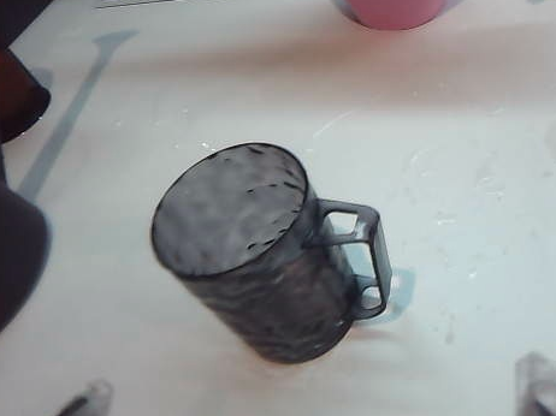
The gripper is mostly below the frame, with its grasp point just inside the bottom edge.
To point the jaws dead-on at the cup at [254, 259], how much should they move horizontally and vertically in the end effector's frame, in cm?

3.6cm to the left, 5.9cm down

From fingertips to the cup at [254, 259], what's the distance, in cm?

13.5cm

